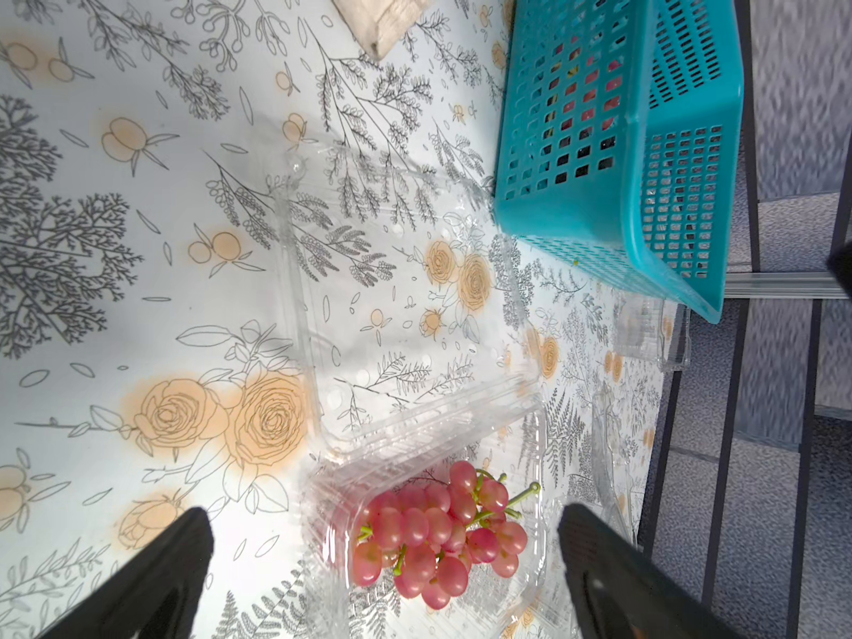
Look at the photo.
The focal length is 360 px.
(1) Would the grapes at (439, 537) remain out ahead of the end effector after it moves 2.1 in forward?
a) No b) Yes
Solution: b
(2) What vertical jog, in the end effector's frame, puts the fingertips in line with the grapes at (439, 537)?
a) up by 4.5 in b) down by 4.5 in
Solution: b
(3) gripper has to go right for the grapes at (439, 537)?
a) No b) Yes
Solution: b
